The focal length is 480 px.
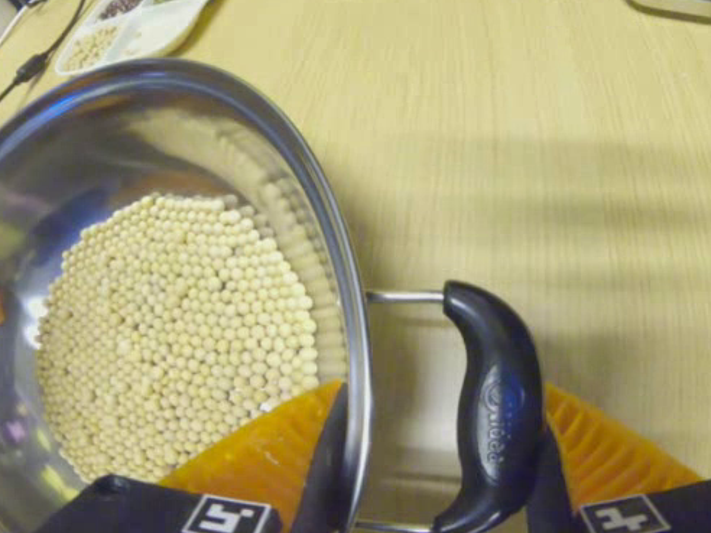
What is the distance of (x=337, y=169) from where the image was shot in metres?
0.229

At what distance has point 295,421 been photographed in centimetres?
12.3

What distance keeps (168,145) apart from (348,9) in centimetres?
17.3

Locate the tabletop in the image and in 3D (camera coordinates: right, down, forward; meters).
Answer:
(651, 156), at (0.143, -0.058, 0.186)

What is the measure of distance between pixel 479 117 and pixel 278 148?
12.0cm

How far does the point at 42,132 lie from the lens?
19.4 centimetres

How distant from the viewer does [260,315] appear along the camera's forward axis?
19.8 centimetres

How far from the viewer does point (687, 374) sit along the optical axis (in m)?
0.151

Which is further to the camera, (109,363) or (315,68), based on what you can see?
(315,68)

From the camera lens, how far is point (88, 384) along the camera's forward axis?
20.9cm

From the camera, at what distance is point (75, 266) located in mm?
235

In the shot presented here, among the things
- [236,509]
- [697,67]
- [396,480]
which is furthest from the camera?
[697,67]

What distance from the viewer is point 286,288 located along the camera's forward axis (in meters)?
0.199

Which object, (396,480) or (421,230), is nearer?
(396,480)

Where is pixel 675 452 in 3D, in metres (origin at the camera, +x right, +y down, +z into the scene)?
(0.123, 0.092, 0.141)

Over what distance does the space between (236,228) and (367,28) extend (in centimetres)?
17.2

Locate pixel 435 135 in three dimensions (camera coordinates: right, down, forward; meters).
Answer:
(0.039, -0.074, 0.220)

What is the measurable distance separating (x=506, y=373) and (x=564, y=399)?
0.094 feet
